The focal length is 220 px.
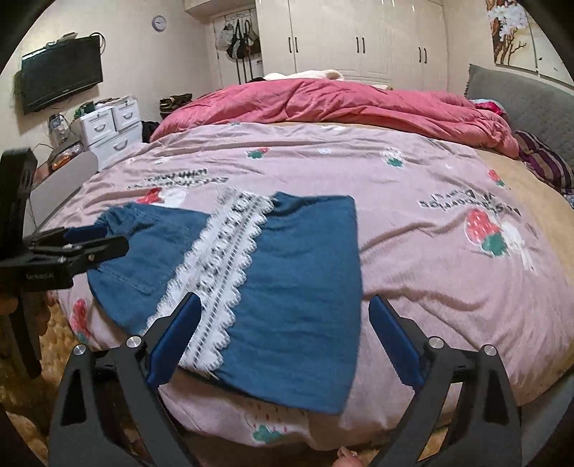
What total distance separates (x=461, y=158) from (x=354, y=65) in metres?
2.420

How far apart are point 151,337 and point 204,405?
0.126 meters

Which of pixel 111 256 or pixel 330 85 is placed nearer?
pixel 111 256

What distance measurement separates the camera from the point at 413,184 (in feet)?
1.109

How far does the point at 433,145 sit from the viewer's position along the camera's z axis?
0.479 meters

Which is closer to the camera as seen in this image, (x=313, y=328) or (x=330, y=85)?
(x=313, y=328)

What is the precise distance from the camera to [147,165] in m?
0.506

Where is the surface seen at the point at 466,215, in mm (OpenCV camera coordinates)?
(275, -31, 248)

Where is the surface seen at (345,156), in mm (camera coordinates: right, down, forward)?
(127, -166, 430)

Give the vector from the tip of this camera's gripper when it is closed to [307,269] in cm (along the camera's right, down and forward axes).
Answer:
(1.9, -0.7, 6.3)

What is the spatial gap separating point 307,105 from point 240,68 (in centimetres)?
284.5

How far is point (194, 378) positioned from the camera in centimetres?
14.9

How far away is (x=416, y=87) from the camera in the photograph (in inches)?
75.92

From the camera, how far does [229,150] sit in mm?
513

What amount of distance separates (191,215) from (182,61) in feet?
9.842

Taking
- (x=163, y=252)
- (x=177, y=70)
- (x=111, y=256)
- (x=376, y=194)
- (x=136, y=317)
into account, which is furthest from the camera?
(x=177, y=70)

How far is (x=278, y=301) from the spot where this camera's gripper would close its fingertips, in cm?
5.0

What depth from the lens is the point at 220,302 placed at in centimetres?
17.6

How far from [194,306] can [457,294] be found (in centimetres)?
21.9

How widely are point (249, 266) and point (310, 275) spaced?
2.23 inches

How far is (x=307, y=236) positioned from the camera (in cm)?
22.5

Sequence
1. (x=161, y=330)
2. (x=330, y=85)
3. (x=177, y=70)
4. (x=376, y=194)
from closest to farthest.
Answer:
1. (x=161, y=330)
2. (x=376, y=194)
3. (x=330, y=85)
4. (x=177, y=70)

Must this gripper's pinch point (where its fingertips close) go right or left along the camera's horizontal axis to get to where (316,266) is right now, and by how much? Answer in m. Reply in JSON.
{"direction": "right", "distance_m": 0.027}

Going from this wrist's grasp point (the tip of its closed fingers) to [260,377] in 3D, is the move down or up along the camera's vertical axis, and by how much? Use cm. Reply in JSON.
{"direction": "down", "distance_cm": 6.8}

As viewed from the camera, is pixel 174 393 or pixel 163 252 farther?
pixel 163 252

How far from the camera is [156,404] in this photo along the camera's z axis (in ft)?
0.131

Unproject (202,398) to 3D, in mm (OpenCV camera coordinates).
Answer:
(-71, 139, 142)
